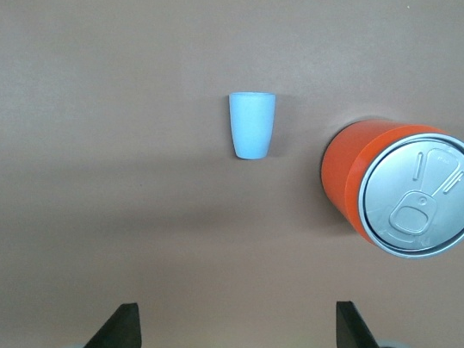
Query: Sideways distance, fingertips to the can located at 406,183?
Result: About 197 mm right, I think.
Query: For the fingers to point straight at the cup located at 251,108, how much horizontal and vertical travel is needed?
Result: You'd go 1 mm right and 137 mm up.
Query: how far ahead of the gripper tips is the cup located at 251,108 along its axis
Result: 379 mm or so.
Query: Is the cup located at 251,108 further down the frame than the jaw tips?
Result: No.
